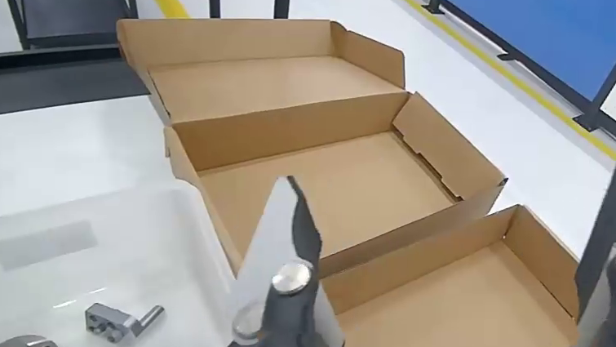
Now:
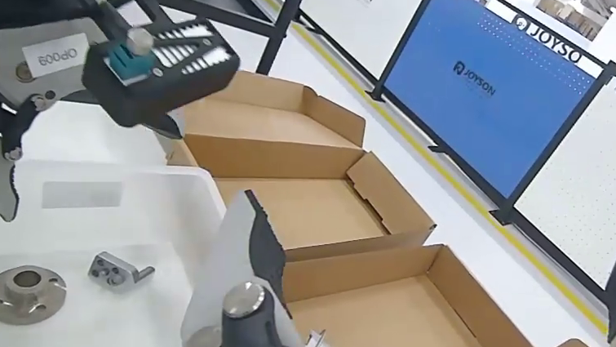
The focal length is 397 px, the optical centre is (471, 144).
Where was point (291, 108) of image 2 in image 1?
[320, 52]
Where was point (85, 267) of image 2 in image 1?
[79, 325]
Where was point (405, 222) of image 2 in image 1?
[468, 180]
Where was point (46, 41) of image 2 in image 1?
out of view
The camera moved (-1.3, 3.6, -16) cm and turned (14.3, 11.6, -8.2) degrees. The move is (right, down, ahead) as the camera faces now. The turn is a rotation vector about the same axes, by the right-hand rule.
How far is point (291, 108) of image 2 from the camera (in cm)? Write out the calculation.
In image 1: (320, 52)
Lens distortion: small
With the camera's turn undone = (320, 52) rotated by (-14.3, -11.6, 8.2) degrees = (235, 121)
Shift in x = 235 - 291 = -56 px
Pixels from centre = 235 - 471 = -236 px
Depth = (focal length * move right - pixels from centre * move ahead) / shift = (397 * (-1.3) - (-236) * (-16)) / (-56) = (-516.1 - 3776) / (-56) = -4292.1 / (-56) = 76.6 cm
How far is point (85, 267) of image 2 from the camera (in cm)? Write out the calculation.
In image 1: (79, 325)
Lens distortion: too large to triangulate
Depth ≈ 34.2 cm
